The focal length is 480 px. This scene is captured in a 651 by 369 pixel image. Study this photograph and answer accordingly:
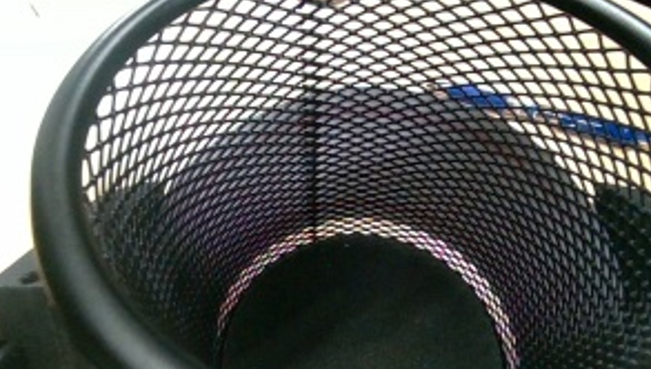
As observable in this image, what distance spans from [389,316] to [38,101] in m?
0.28

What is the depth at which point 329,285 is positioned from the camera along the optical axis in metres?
0.15

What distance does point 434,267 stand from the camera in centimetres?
15.8

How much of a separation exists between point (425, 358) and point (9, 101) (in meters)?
0.31

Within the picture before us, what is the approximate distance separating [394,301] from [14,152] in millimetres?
245

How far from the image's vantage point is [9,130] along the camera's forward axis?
0.975ft

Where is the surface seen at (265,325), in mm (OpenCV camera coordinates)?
(-18, 42, 143)

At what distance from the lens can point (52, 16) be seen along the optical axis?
0.39 metres

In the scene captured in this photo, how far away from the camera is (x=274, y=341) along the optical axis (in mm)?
140

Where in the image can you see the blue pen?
[554, 121]

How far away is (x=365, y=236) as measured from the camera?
16.5 cm

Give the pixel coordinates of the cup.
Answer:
(98, 323)

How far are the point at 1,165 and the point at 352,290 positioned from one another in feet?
0.75

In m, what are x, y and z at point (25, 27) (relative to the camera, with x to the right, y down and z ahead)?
(-0.227, -0.118, 0.382)

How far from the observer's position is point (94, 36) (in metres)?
0.37

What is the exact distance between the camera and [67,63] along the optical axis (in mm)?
348
